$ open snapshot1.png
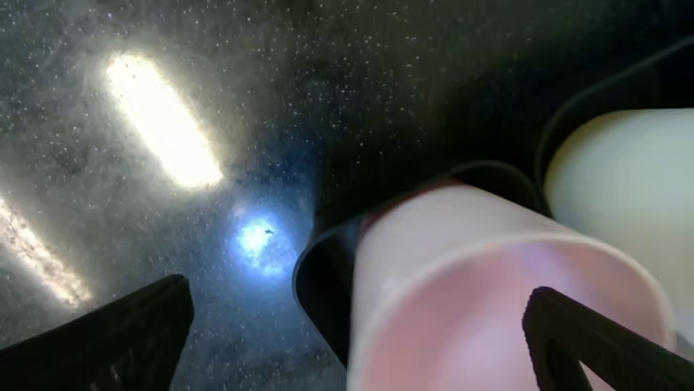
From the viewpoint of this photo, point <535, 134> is 16.3 cm away.
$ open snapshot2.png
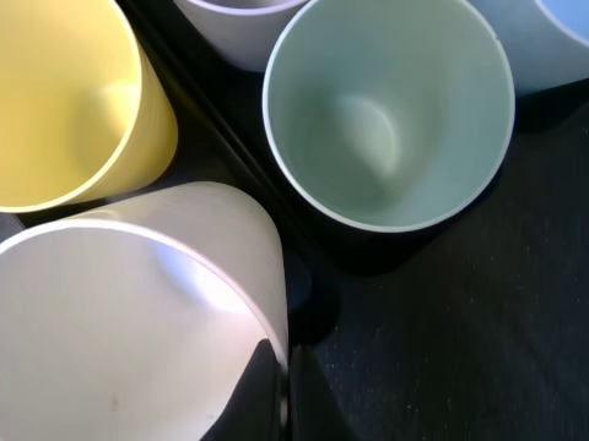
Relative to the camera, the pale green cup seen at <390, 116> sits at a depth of 20.4 cm.
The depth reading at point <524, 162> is 21.7 cm.
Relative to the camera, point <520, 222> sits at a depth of 21.6 cm.
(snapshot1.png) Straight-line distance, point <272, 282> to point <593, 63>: 17.8 cm.
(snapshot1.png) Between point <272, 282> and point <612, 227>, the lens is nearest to point <612, 227>.
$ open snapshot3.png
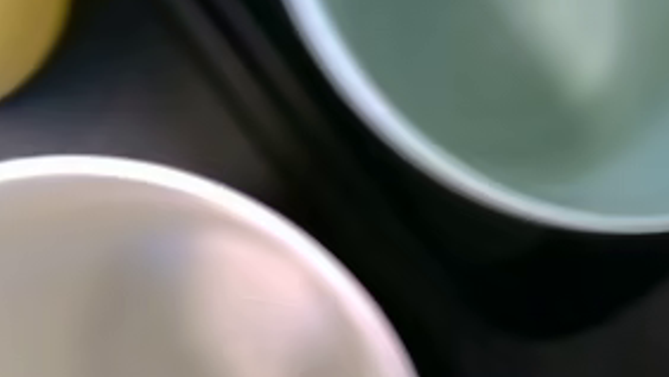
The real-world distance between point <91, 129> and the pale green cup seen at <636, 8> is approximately 11.6 cm.
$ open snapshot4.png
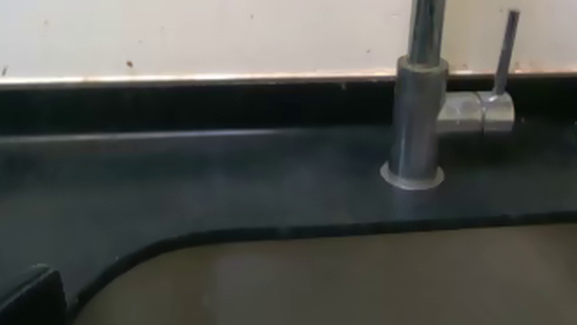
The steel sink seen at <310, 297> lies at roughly 41.8 cm from the camera.
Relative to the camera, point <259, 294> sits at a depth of 41.5 cm.
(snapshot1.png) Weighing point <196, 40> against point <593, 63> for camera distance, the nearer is point <196, 40>.
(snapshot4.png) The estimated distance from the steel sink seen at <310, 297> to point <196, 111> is 19.1 cm.
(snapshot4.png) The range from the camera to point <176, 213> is 41.4 cm.
